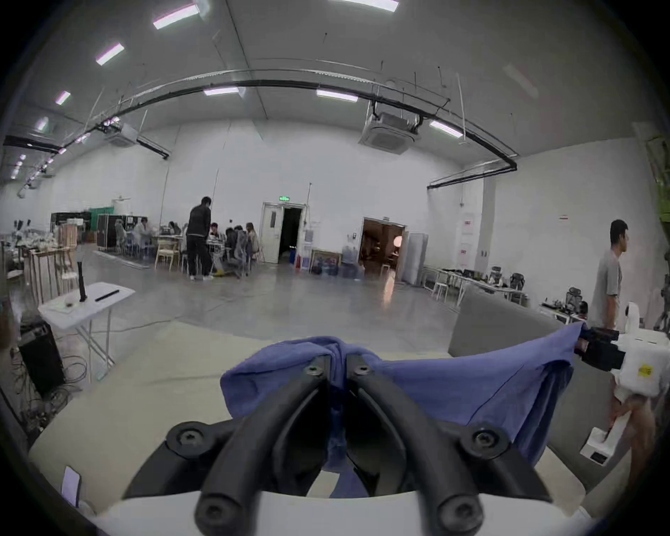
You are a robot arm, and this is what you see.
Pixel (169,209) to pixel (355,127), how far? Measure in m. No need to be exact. Around 7.43m, point to point.
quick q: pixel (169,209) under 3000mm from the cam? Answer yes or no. no
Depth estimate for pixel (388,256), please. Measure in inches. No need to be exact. It's about 306in away.
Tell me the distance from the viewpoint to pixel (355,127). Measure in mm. Approximately 5859mm.
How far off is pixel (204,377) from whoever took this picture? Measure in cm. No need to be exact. About 71cm.
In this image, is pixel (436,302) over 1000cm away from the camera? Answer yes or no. no
